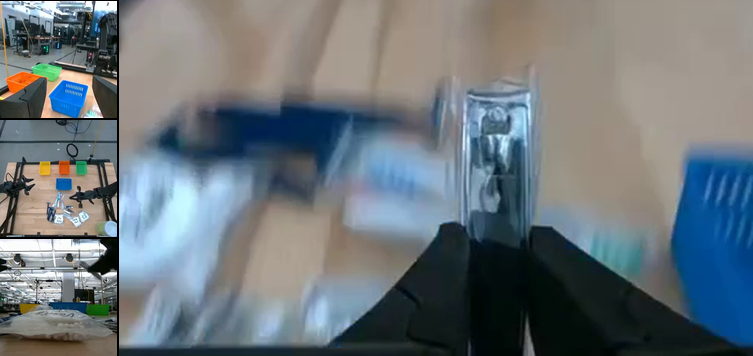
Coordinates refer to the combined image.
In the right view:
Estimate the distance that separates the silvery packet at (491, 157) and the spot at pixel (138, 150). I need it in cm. roughly 29 cm
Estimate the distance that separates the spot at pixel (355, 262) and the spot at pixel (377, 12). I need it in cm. roughly 26 cm
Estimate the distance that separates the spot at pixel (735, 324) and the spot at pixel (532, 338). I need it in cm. roughly 15 cm
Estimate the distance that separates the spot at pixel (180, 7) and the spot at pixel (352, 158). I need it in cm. roughly 28 cm
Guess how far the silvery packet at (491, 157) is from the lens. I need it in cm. roughly 10 cm
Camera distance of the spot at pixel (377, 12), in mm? roughly 448 mm
